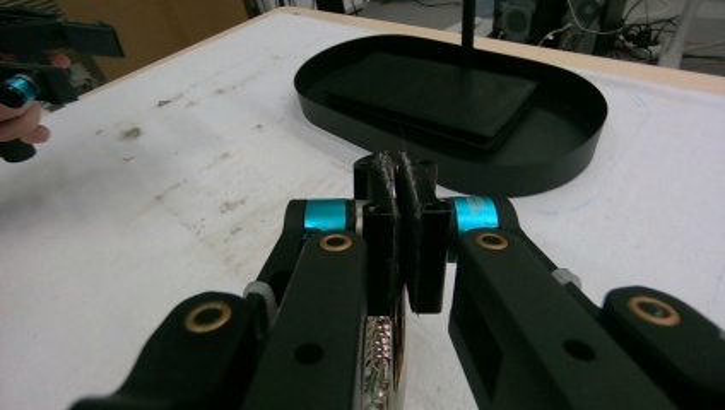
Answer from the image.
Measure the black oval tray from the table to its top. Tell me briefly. In this pose, the height of the black oval tray is 3.0 centimeters.
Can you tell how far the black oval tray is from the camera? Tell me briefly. In camera coordinates, the black oval tray has a depth of 37.1 centimeters.
